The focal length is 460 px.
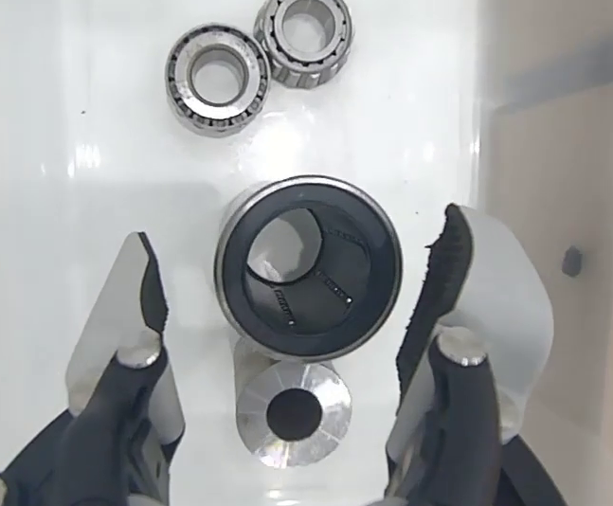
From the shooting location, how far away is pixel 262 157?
0.181 m

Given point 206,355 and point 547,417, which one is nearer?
point 547,417

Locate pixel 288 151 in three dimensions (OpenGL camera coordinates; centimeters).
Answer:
(-0.9, 4.2, -18.2)

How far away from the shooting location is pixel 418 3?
0.181m

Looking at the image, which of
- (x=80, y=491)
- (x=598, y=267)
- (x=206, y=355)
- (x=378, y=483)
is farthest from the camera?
(x=378, y=483)

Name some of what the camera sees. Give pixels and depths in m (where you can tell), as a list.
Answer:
- roller bearing (219, 82): 0.170 m
- black-faced bearing (308, 295)

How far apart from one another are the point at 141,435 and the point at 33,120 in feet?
0.459

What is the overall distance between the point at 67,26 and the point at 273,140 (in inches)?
3.51

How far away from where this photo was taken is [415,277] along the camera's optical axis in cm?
19.9

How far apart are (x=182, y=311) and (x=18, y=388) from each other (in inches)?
2.89

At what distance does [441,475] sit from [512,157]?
0.462 feet

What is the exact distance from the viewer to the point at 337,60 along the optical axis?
0.167 meters

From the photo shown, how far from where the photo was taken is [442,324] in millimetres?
92

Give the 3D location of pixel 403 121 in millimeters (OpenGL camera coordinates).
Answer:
(39, 55, -188)

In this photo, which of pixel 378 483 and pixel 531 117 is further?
pixel 378 483

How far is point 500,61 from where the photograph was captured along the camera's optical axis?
0.177 m

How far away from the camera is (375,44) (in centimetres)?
18.1

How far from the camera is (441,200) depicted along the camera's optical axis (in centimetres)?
19.6
